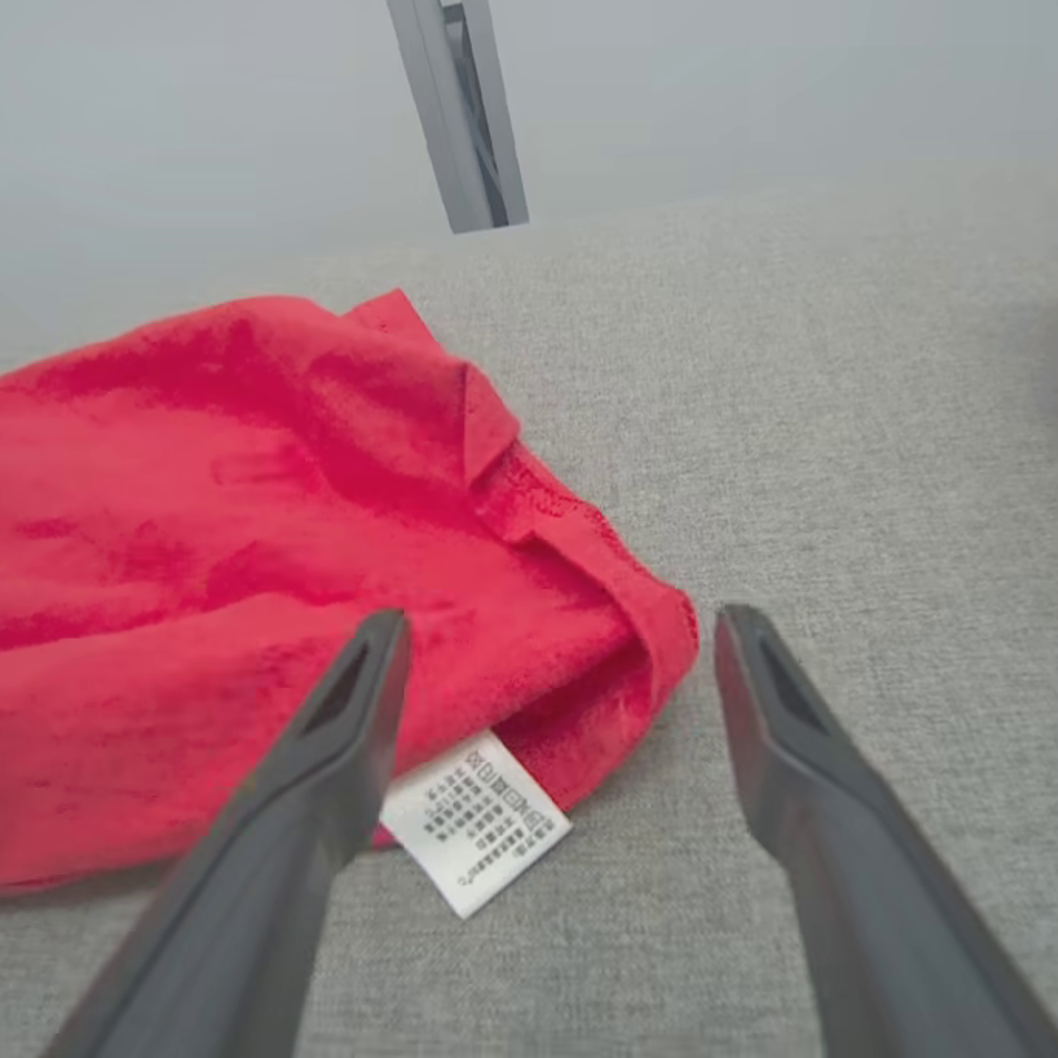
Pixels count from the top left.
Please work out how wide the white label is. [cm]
2.5 centimeters
